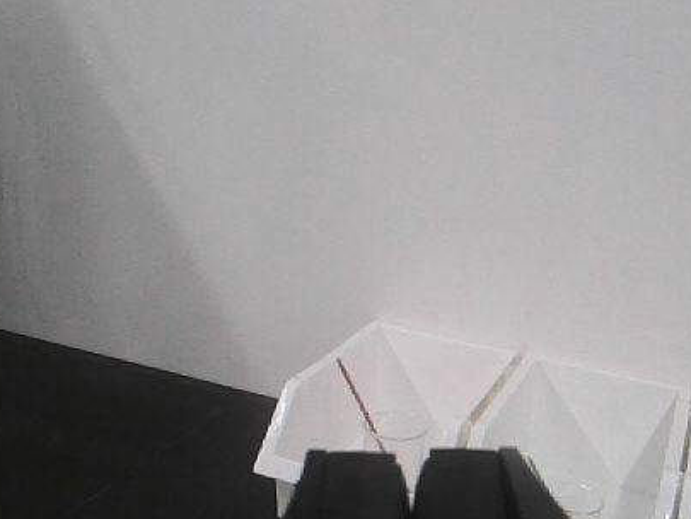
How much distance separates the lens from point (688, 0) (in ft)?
2.183

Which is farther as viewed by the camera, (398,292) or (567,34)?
(398,292)

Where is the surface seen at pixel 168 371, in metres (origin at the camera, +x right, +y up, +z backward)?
(-0.200, -0.127, -0.972)

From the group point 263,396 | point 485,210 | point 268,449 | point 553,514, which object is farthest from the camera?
point 263,396

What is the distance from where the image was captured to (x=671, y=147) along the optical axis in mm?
691

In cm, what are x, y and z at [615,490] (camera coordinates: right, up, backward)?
(24.4, -21.0, -74.5)

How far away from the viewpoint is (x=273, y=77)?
33.15 inches

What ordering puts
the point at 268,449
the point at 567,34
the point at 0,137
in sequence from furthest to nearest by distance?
1. the point at 0,137
2. the point at 567,34
3. the point at 268,449

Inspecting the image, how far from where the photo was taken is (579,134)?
2.367 feet

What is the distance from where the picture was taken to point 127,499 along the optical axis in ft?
2.334

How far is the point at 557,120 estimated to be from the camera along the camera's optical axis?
727 millimetres

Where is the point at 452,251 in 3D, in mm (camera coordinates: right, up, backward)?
(102, 7, -793)

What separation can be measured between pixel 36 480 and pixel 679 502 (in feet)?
1.707

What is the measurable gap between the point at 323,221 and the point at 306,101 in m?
0.117

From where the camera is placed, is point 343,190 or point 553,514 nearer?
point 553,514

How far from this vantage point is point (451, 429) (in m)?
0.633

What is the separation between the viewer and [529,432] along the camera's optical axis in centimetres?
75.0

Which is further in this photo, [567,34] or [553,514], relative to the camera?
[567,34]

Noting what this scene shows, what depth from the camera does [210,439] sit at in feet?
2.691

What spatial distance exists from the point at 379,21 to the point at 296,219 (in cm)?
21.1

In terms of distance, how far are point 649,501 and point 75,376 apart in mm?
614

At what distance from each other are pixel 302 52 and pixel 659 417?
0.475 m

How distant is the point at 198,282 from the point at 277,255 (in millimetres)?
105
